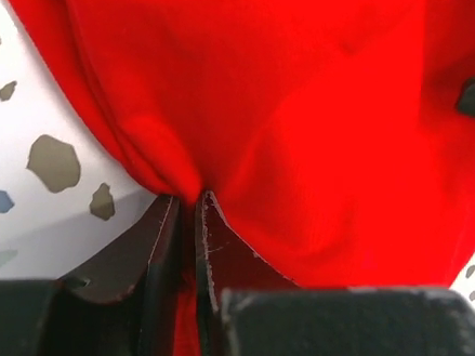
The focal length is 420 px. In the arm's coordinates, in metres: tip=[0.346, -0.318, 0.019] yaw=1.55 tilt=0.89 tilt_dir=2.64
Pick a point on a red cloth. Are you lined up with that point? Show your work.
Red cloth: at (265, 33)
Spot straight below the gripper: (179, 193)
Error right in the image ≈ 0.003 m
Error up in the image ≈ 0.052 m
Image right, in the arm's axes = (cos(yaw), sin(yaw)) = (cos(1.55), sin(1.55)) = (0.021, 1.000)
Image up, in the arm's axes = (-sin(yaw), cos(yaw)) = (-1.000, 0.021)
Move = error right × image right + error up × image up = 0.003 × (0.021, 1.000) + 0.052 × (-1.000, 0.021) = (-0.052, 0.004) m
Goal = tip + move = (0.346, -0.318) + (-0.052, 0.004) = (0.294, -0.314) m
Distance to move = √((-0.052)² + 0.004²) = 0.052 m
Lined up (within 0.02 m)? 0.052 ≥ 0.02, so no
